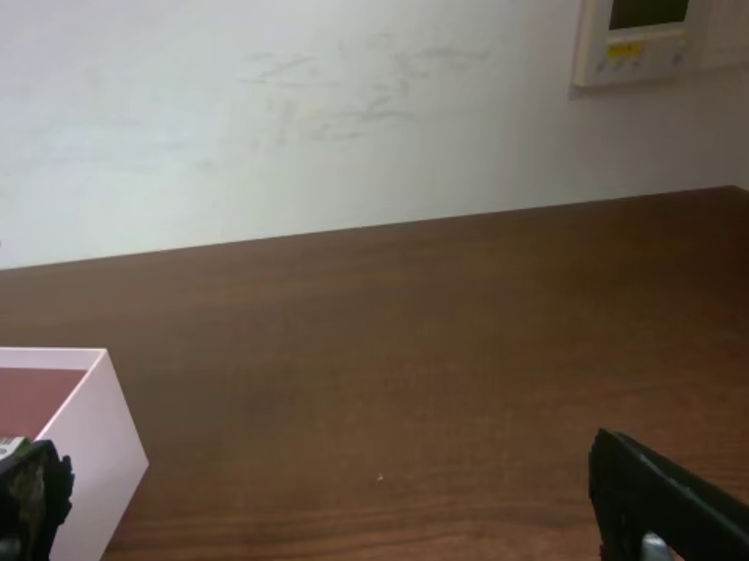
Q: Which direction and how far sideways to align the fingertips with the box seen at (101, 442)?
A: 112mm left.
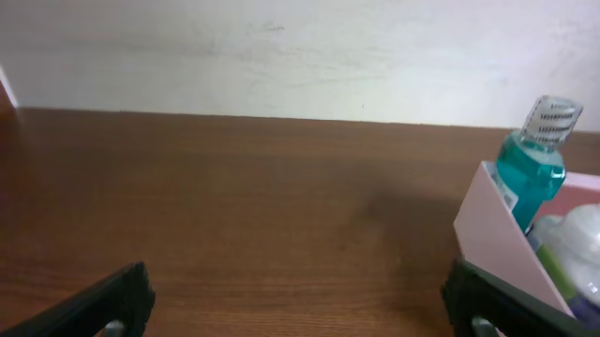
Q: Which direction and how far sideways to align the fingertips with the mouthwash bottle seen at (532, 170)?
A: 197mm right.
